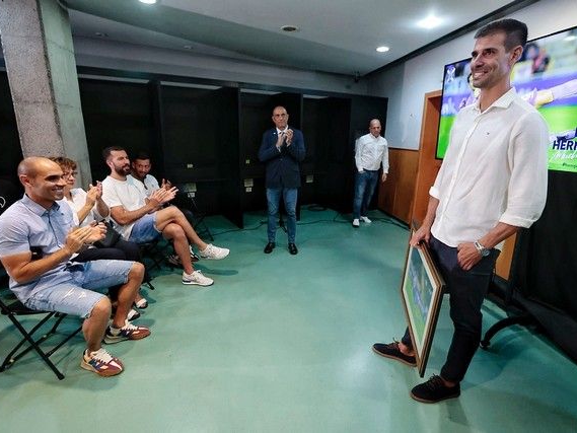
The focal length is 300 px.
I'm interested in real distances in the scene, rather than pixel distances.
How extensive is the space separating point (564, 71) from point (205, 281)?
333 cm

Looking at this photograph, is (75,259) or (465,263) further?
(75,259)

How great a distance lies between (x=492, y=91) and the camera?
1194 mm

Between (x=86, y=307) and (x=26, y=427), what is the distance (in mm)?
572

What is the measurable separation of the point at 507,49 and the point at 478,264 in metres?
0.85

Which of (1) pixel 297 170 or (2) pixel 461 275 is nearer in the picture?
(2) pixel 461 275

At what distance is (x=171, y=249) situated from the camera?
11.8 feet

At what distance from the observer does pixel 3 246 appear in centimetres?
152

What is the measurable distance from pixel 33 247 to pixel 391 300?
8.29ft

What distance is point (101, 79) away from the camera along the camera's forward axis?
3805mm

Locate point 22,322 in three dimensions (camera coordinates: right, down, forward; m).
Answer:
(-1.95, 0.79, 2.24)

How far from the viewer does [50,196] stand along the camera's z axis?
5.41 ft

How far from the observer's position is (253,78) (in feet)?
18.0

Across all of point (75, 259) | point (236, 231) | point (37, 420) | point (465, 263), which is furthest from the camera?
point (236, 231)

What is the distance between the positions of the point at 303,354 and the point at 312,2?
118 inches

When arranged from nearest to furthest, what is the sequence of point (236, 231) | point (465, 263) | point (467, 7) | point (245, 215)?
point (465, 263) → point (467, 7) → point (236, 231) → point (245, 215)

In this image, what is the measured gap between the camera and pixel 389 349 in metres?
1.91

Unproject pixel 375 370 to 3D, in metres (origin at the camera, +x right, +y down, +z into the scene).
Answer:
(0.53, 0.94, 1.80)

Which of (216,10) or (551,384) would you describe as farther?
(216,10)

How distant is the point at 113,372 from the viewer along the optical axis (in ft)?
5.79

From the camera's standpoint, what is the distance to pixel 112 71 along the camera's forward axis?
339cm

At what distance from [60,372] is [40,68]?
2.32 metres

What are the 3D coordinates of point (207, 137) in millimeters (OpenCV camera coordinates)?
(-1234, -1207, 4590)
